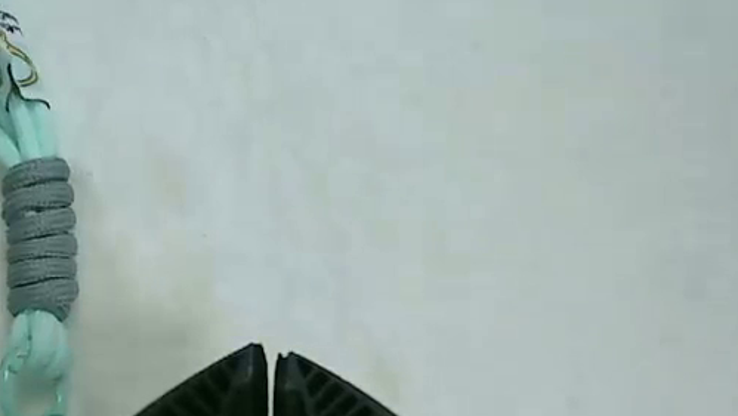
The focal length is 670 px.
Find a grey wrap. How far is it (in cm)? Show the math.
Pixel: (36, 191)
Opposite edges: (36, 160), (44, 310)
Size in pixels = sqrt((44 - 36)^2 + (310 - 160)^2) = 150 px
Actual size ≈ 3.8 cm
Depth = focal length * actual size / size in pixels = 670 * 3.8 / 150 = 17.0 cm
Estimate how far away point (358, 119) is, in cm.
18.3
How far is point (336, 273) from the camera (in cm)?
17.8
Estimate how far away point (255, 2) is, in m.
0.187
